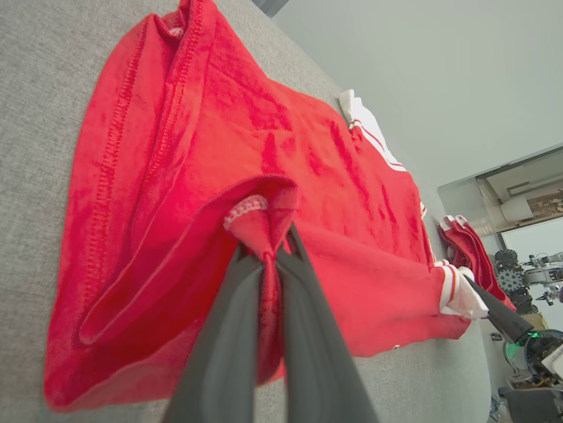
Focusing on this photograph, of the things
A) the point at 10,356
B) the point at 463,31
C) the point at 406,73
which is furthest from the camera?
the point at 406,73

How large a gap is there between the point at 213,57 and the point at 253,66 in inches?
1.16

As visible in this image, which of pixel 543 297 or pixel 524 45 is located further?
pixel 543 297

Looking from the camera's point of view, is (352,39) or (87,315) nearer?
(87,315)

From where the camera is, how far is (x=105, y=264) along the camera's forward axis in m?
0.119

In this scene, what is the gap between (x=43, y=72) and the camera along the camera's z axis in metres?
0.120

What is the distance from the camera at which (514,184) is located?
388.8 centimetres

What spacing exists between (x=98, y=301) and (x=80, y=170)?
2.29 inches

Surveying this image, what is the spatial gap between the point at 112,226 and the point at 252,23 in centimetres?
25.3

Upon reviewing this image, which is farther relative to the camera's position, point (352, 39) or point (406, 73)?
point (406, 73)

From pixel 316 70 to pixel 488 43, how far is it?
0.584 meters

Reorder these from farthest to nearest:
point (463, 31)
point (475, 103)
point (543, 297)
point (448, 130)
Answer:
point (543, 297), point (448, 130), point (475, 103), point (463, 31)

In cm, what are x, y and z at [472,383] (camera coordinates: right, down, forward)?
(28.2, 25.4, 43.2)

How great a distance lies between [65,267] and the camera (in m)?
0.108

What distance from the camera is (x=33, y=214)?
0.344ft

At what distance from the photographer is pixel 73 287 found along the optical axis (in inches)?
4.26

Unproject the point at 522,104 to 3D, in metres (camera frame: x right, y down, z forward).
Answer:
(0.692, -0.308, 0.820)

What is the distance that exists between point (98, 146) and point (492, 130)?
43.75 inches

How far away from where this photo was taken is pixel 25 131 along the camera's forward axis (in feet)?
0.359

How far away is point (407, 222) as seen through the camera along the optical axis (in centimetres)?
36.8

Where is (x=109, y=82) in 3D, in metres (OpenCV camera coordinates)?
(-0.090, -0.068, 0.140)

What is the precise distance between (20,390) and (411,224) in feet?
1.263

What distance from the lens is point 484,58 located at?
0.703 m
